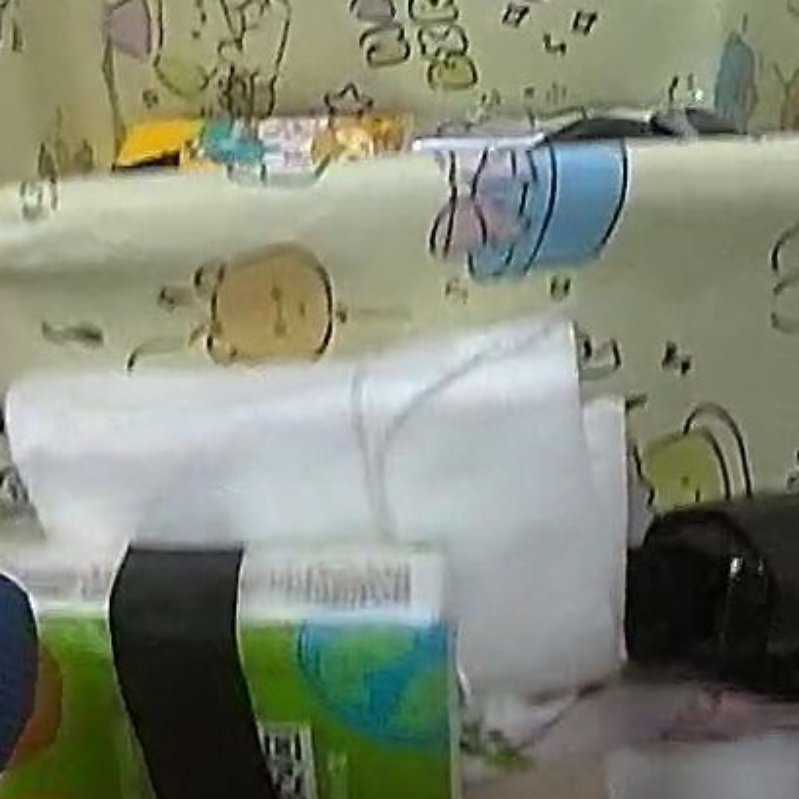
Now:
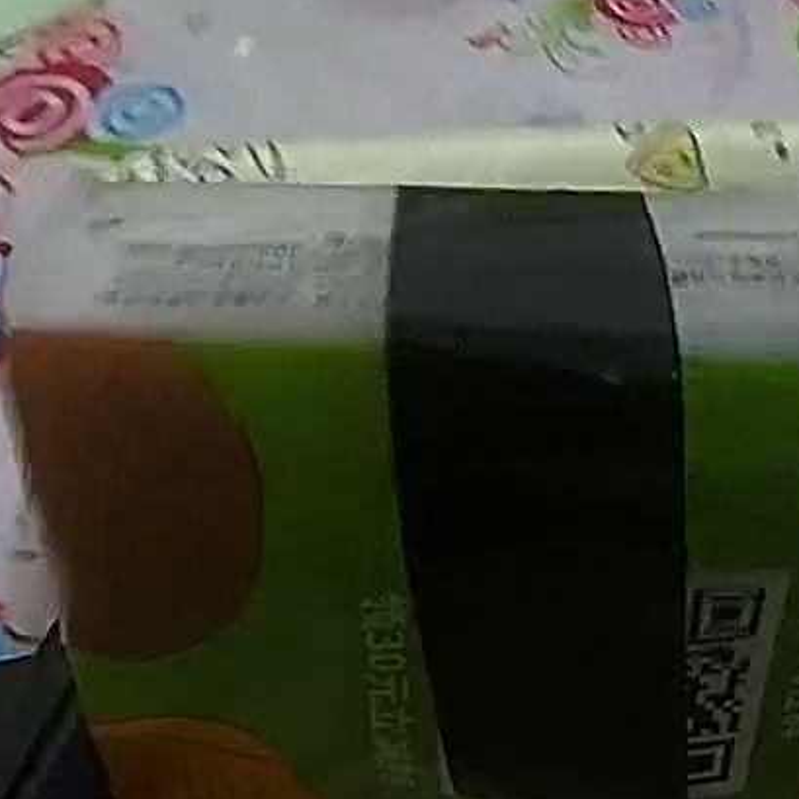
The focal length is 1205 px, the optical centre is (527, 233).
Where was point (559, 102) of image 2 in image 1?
out of view
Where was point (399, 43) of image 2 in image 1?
out of view
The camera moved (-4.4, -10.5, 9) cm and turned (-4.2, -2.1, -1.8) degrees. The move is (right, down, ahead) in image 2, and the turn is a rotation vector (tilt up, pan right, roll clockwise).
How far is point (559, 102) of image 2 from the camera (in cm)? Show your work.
Same point in image 1: out of view, so can't triangulate
Depth by eye ~ 36.9 cm
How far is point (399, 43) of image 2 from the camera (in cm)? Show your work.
Same point in image 1: out of view, so can't triangulate
Depth by eye ~ 39.0 cm
